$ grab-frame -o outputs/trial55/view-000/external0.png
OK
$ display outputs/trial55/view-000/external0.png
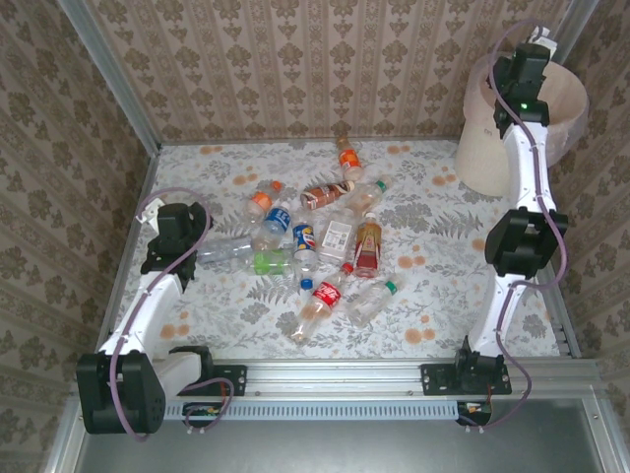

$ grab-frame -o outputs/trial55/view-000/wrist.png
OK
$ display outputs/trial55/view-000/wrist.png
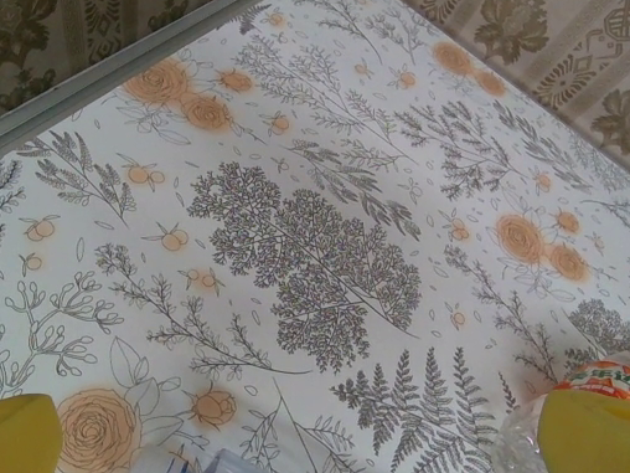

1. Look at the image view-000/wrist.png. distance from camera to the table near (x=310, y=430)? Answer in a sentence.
Its depth is about 0.246 meters.
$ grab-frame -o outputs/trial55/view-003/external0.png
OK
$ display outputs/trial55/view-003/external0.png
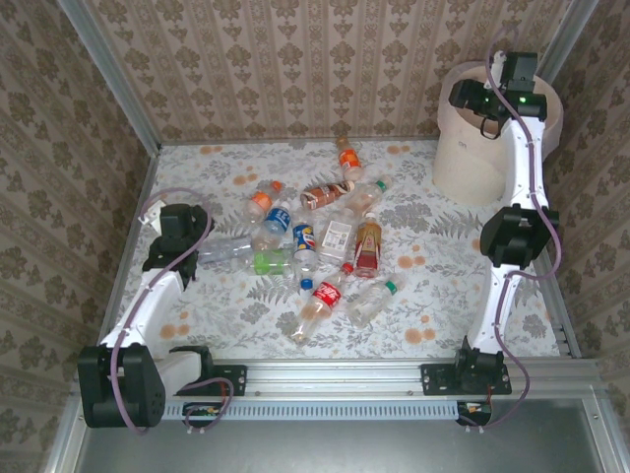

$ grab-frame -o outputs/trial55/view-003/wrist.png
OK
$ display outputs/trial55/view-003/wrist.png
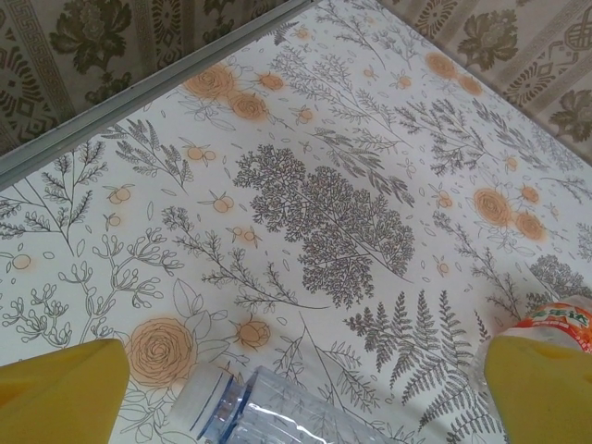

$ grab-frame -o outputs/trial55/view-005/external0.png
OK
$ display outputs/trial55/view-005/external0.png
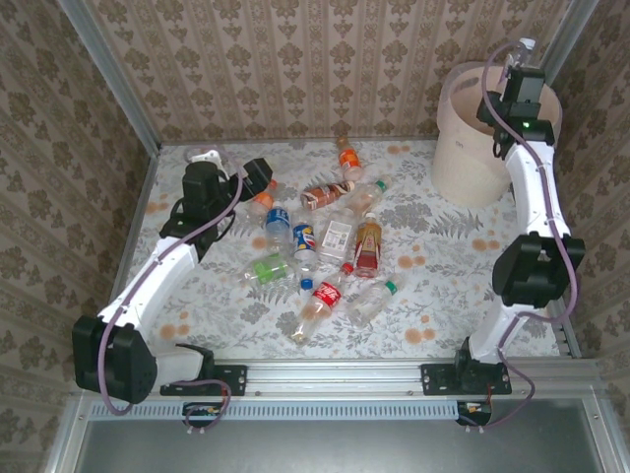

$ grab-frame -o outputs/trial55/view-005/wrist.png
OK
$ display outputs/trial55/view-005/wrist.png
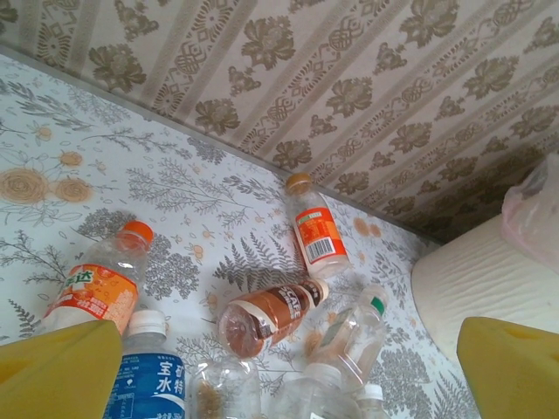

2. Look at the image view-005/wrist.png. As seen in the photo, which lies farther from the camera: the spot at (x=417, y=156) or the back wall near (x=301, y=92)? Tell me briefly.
Looks like the spot at (x=417, y=156).
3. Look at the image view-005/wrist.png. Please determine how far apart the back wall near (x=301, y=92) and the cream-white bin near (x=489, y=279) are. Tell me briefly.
About 0.390 meters.
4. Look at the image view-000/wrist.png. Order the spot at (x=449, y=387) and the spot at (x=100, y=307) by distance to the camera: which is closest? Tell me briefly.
The spot at (x=100, y=307), by the look of it.
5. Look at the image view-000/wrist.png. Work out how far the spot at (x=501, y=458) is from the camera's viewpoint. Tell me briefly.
0.275 meters, roughly.
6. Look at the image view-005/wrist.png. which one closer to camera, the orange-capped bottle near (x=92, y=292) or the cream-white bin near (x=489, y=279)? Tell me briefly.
Looks like the orange-capped bottle.
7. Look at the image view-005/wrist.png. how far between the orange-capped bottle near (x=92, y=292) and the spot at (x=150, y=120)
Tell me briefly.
Somewhere around 0.268 meters.
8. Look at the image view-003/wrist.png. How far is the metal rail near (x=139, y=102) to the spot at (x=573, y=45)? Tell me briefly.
0.439 meters
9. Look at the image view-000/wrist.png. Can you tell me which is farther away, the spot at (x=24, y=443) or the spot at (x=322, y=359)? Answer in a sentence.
The spot at (x=322, y=359) lies farther out.
